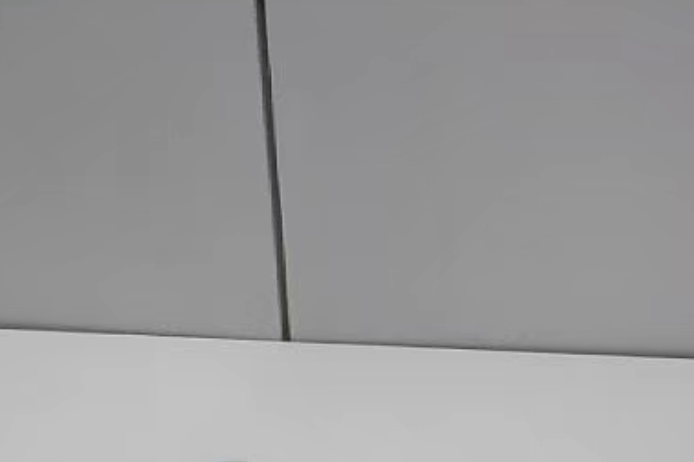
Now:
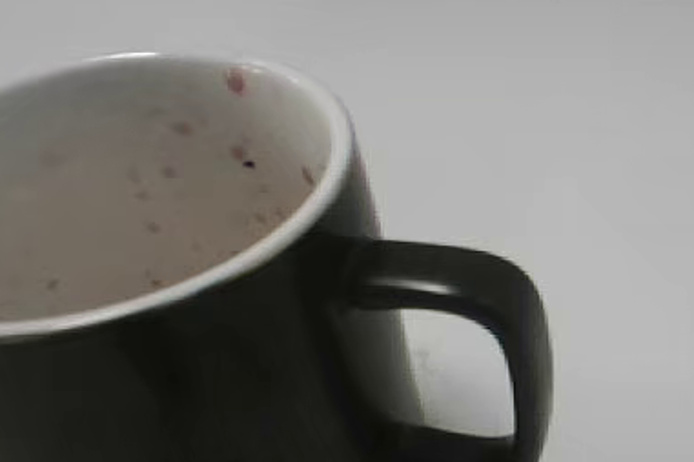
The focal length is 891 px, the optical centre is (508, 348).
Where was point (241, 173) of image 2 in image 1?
out of view
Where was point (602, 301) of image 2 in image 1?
out of view
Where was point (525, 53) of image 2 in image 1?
[466, 419]
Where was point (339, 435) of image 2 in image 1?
out of view
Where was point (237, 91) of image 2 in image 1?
out of view
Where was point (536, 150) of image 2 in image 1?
out of view
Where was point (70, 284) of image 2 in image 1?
out of view
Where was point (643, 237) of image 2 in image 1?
out of view
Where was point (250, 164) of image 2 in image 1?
out of view
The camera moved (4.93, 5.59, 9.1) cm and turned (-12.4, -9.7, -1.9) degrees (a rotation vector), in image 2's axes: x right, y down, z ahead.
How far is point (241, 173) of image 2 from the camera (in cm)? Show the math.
In image 1: out of view, so can't triangulate
Estimated depth ≈ 18.5 cm
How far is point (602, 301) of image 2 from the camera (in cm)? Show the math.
In image 1: out of view, so can't triangulate
Estimated depth ≈ 24.8 cm
